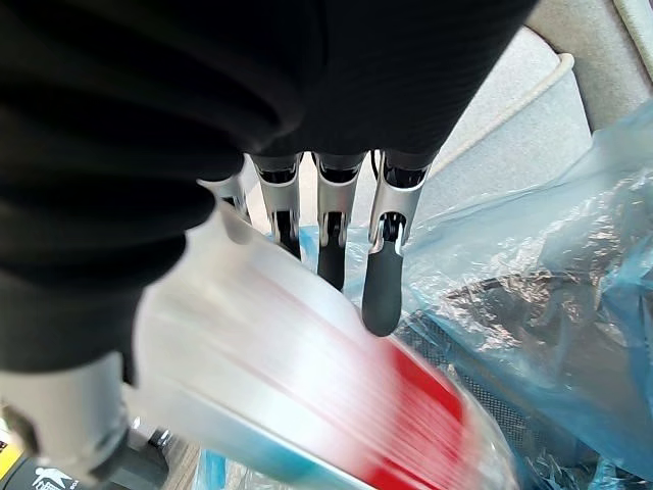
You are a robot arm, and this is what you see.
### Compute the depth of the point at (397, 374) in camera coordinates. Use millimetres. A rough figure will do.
128 mm.

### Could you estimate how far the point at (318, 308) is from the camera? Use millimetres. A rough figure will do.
About 110 mm from the camera.

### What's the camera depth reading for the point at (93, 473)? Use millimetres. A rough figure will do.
Roughly 74 mm from the viewpoint.

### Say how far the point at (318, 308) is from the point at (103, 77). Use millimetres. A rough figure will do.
It's about 86 mm.

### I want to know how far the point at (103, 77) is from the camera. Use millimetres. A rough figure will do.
That's 40 mm.

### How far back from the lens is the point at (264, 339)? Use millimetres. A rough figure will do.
I'd say 94 mm.

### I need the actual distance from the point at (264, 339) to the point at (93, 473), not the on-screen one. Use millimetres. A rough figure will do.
51 mm

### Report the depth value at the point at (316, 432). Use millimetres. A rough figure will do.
Somewhere near 87 mm.

